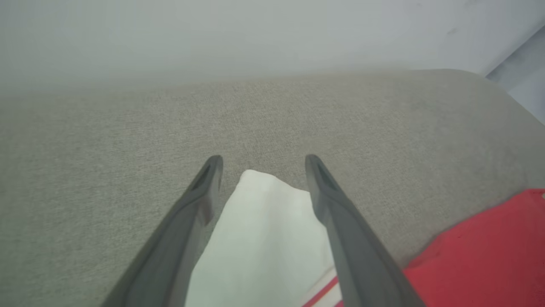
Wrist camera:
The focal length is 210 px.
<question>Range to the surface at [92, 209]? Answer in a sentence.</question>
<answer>The distance from the camera to the surface at [92, 209] is 16 cm.</answer>
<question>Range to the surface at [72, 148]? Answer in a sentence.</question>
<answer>The distance from the camera to the surface at [72, 148] is 19 cm.</answer>
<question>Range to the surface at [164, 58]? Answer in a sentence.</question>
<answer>The distance from the camera to the surface at [164, 58] is 37 cm.</answer>
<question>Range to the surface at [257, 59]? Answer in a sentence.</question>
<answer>The distance from the camera to the surface at [257, 59] is 42 cm.</answer>
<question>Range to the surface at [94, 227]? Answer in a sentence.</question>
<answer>The distance from the camera to the surface at [94, 227] is 15 cm.</answer>
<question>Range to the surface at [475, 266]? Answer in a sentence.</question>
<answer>The distance from the camera to the surface at [475, 266] is 18 cm.</answer>
